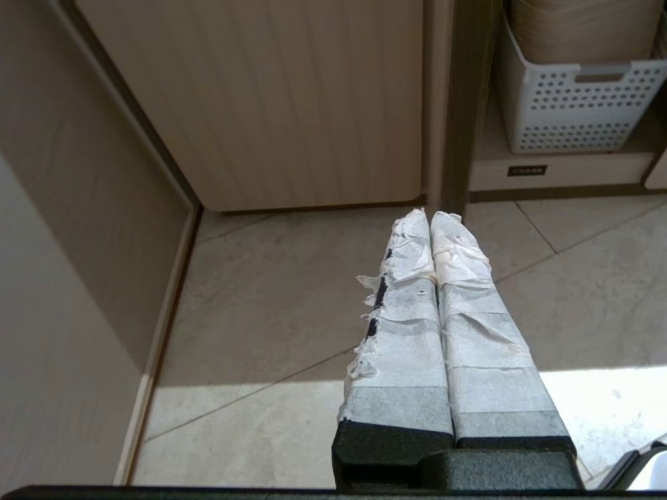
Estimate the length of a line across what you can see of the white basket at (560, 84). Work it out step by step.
Real size ≈ 27.8 cm
Edges: (497, 87), (662, 81)
Size in pixels = √((662 - 497)² + (87 - 81)²) = 165 px
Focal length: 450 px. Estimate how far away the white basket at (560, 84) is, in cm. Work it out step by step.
Depth = focal length · real size / size in pixels = 450 · 27.8 / 165 = 75.8 cm
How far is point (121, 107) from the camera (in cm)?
68.4
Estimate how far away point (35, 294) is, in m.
0.51
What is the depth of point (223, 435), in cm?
69.7
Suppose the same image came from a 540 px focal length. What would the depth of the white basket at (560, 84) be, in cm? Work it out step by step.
Depth = focal length · real size / size in pixels = 540 · 27.8 / 165 = 91.0 cm
